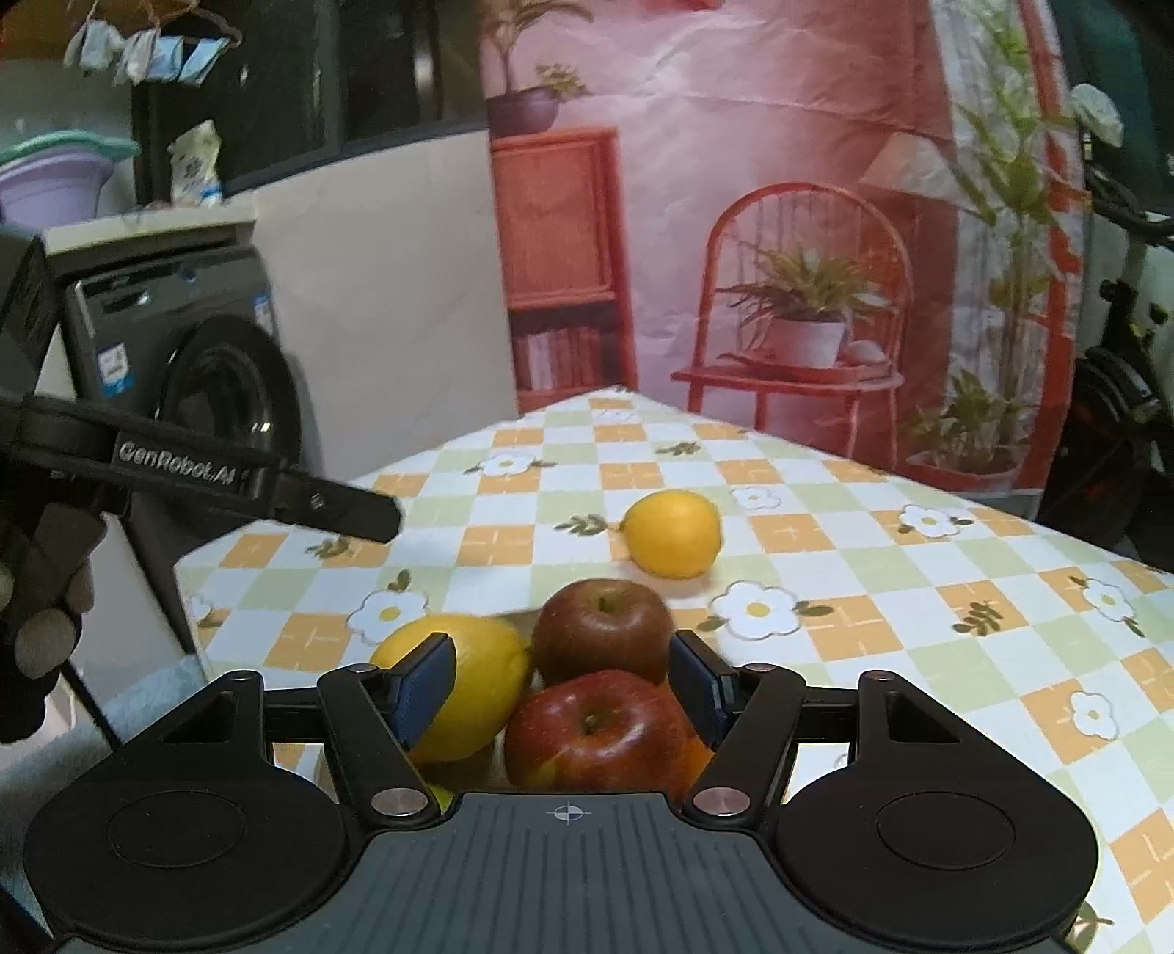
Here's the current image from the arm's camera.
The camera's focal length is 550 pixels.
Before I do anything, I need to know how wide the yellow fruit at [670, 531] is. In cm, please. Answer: 6.2
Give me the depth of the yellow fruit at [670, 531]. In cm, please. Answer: 32.8
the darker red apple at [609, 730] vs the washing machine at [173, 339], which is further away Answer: washing machine
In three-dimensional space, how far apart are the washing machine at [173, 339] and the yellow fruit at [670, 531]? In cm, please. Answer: 99.1
